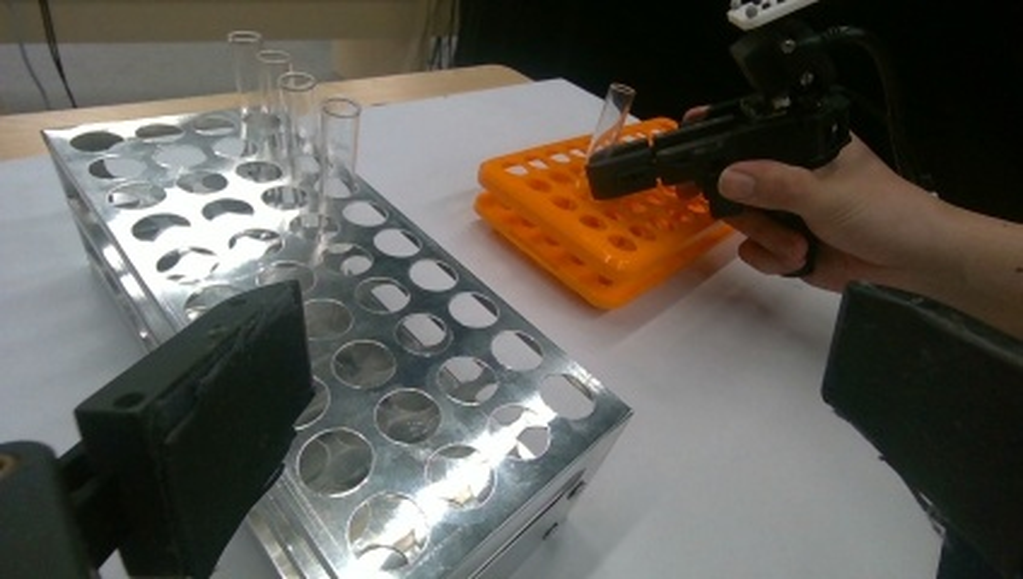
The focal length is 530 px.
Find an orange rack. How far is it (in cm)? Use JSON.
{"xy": [611, 247], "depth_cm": 29.5}
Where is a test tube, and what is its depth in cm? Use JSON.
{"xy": [338, 107], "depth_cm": 20.8}
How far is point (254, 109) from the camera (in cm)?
25.6
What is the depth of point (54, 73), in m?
1.223
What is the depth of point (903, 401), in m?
0.077
